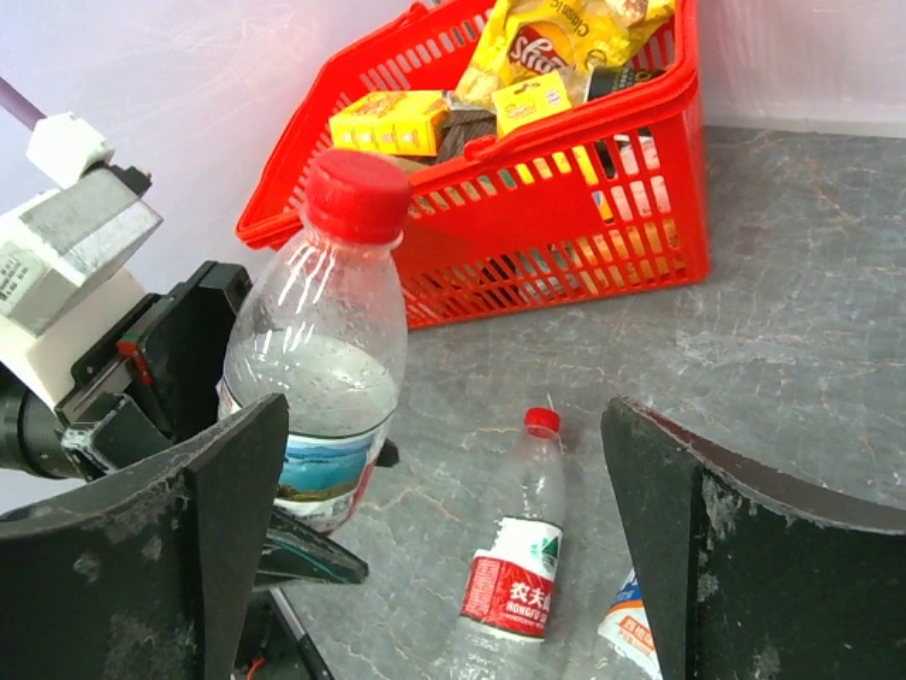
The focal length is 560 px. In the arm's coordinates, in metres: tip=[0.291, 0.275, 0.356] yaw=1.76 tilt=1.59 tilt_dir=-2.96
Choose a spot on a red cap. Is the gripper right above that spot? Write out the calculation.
Red cap: at (357, 191)
Spot straight below the gripper: (703, 645)
Offset right in the image ≈ -0.003 m
Offset up in the image ≈ 0.052 m
Image right, in the arm's axes = (cos(yaw), sin(yaw)) = (cos(1.76), sin(1.76)) = (-0.188, 0.982)
Image up, in the arm's axes = (-sin(yaw), cos(yaw)) = (-0.982, -0.188)
Move = offset right × image right + offset up × image up = -0.003 × (-0.188, 0.982) + 0.052 × (-0.982, -0.188) = (-0.050, -0.013) m
New position = tip + move = (0.291, 0.275) + (-0.050, -0.013) = (0.241, 0.262) m
Distance to move = √((-0.050)² + (-0.013)²) = 0.052 m
Lined up (within 0.02 m)? 0.052 ≥ 0.02, so no
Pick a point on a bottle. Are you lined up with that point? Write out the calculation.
Bottle: at (319, 332)
Spot straight below the gripper: (703, 645)
Offset right in the image ≈ -0.041 m
Offset up in the image ≈ 0.037 m
Image right, in the arm's axes = (cos(yaw), sin(yaw)) = (cos(1.76), sin(1.76)) = (-0.188, 0.982)
Image up, in the arm's axes = (-sin(yaw), cos(yaw)) = (-0.982, -0.188)
Move = offset right × image right + offset up × image up = -0.041 × (-0.188, 0.982) + 0.037 × (-0.982, -0.188) = (-0.029, -0.047) m
New position = tip + move = (0.291, 0.275) + (-0.029, -0.047) = (0.262, 0.228) m
Distance to move = √((-0.029)² + (-0.047)²) = 0.055 m
Lined up (within 0.02 m)? 0.055 ≥ 0.02, so no
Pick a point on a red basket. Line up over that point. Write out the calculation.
Red basket: at (527, 223)
Spot straight below the gripper: (703, 645)
Offset right in the image ≈ -0.027 m
Offset up in the image ≈ 0.305 m
Image right, in the arm's axes = (cos(yaw), sin(yaw)) = (cos(1.76), sin(1.76)) = (-0.188, 0.982)
Image up, in the arm's axes = (-sin(yaw), cos(yaw)) = (-0.982, -0.188)
Move = offset right × image right + offset up × image up = -0.027 × (-0.188, 0.982) + 0.305 × (-0.982, -0.188) = (-0.294, -0.084) m
New position = tip + move = (0.291, 0.275) + (-0.294, -0.084) = (-0.003, 0.191) m
Distance to move = √((-0.294)² + (-0.084)²) = 0.306 m
Already lined up (within 0.02 m)? 0.306 ≥ 0.02, so no
